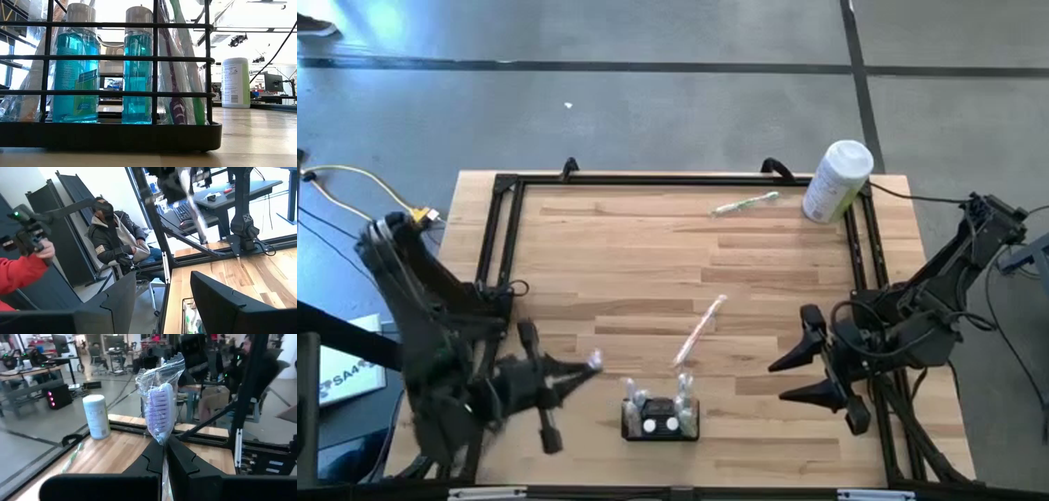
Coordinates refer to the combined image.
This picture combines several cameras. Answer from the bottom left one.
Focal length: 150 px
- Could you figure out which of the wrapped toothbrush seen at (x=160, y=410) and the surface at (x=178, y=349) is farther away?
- the surface at (x=178, y=349)
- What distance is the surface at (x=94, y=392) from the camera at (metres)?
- 4.526 m
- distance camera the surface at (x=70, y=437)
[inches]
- 30.4 in
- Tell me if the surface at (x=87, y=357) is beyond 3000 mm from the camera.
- yes
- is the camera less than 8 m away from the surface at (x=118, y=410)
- yes
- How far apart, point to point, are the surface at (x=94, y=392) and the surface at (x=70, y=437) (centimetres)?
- 405.1 cm
